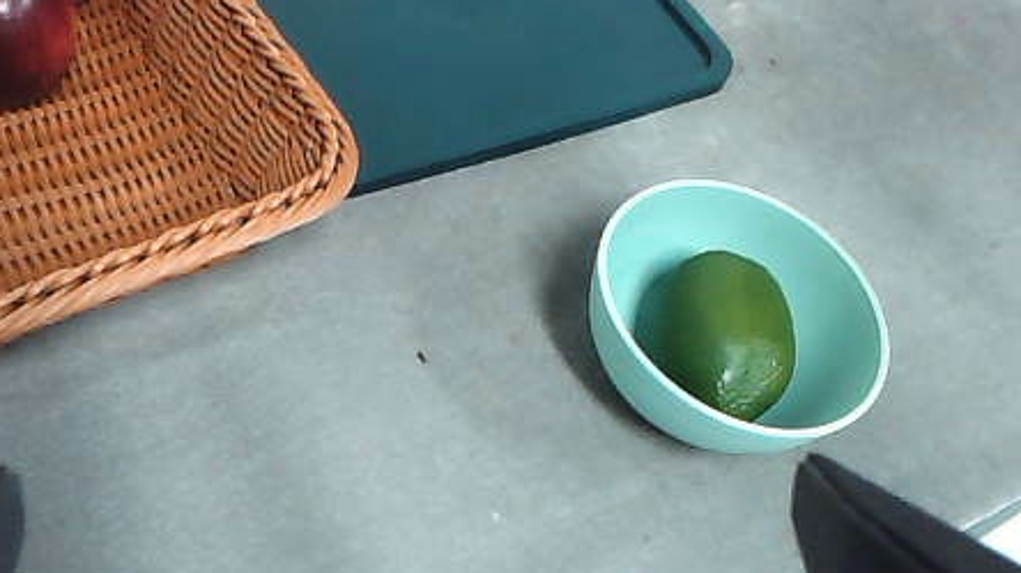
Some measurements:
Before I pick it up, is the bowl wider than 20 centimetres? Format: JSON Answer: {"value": false}
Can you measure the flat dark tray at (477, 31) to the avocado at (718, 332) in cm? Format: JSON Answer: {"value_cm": 21.8}
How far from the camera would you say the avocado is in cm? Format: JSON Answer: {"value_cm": 41.6}
